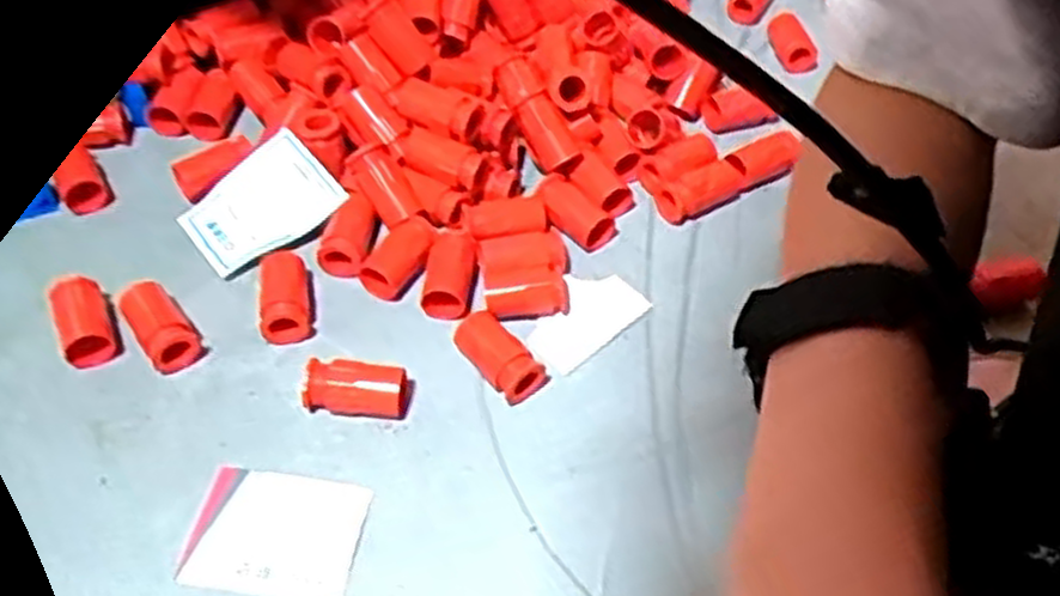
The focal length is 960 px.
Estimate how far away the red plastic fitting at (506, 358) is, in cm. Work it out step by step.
Edge pixels: (463, 320), (535, 392)
True span ≈ 5.1 cm
Apparent span = sqrt((535 - 463)^2 + (392 - 320)^2) = 102 px
Distance = focal length * true span / apparent span = 960 * 5.1 / 102 = 48.0 cm
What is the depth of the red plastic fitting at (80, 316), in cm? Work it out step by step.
Edge pixels: (71, 275), (97, 365)
True span ≈ 4.6 cm
Apparent span = sqrt((97 - 71)^2 + (365 - 275)^2) = 94 px
Distance = focal length * true span / apparent span = 960 * 4.6 / 94 = 47.0 cm
